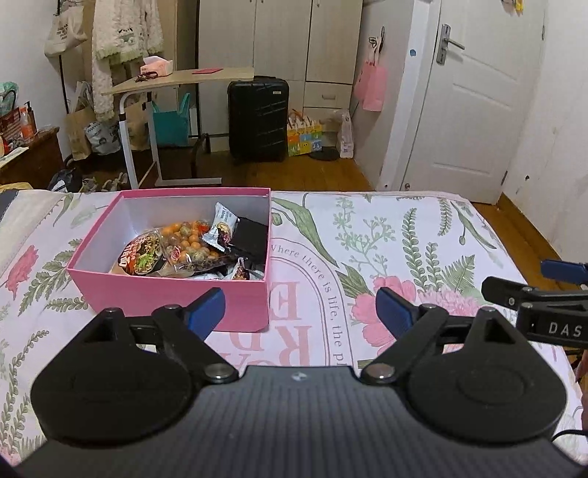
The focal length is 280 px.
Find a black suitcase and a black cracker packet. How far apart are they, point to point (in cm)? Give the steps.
Black suitcase: at (258, 103), depth ≈ 148.5 cm
Black cracker packet: at (248, 243), depth ≈ 39.8 cm
Offset in the image plane ≈ 76.2 cm
Depth offset = 148.5 - 39.8 = 108.7 cm
Straight-line distance = sqrt(offset in the image plane^2 + depth offset^2) = sqrt(76.2^2 + 108.7^2) = 132.7 cm
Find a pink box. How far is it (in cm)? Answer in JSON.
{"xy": [135, 211], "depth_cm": 45.9}
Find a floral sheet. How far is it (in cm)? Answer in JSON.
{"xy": [337, 246], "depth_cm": 50.6}
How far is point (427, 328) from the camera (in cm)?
8.0
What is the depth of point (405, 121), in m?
1.284
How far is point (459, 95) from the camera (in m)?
1.175
